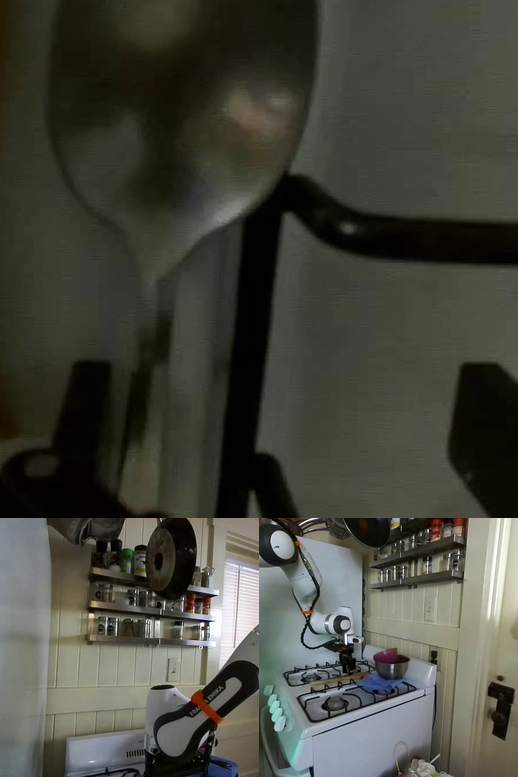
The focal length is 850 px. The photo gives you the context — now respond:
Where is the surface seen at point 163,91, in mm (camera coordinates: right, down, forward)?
(-16, -27, 138)

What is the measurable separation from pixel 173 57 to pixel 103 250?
0.041 meters

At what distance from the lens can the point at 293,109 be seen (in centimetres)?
14.6

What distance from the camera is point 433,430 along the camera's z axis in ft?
0.644

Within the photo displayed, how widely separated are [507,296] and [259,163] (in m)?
0.070

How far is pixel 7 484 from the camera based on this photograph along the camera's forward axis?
11.3cm

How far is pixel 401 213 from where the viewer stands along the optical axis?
0.581 ft

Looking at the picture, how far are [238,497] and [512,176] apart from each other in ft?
0.290

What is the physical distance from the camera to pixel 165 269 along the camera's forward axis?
6.10 inches

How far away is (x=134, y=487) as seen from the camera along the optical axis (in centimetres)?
17.4

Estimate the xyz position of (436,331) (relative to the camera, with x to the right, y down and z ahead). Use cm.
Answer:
(3.7, 1.6, 18.8)

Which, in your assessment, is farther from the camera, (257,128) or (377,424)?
(377,424)

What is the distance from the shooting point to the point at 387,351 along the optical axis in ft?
0.617

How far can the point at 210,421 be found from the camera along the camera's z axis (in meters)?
0.181

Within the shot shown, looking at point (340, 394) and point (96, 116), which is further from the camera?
point (340, 394)

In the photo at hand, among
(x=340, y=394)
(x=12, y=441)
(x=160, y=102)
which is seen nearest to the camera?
(x=160, y=102)

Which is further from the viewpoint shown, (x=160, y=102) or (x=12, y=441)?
(x=12, y=441)

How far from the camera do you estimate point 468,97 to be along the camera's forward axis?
0.565ft

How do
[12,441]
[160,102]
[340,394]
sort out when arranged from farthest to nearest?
[340,394]
[12,441]
[160,102]

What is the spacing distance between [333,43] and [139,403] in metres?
0.078

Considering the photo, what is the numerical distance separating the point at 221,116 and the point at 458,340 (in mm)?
79

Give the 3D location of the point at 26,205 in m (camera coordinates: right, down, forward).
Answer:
(-0.043, -0.010, 0.153)

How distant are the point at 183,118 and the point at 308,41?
0.94 inches
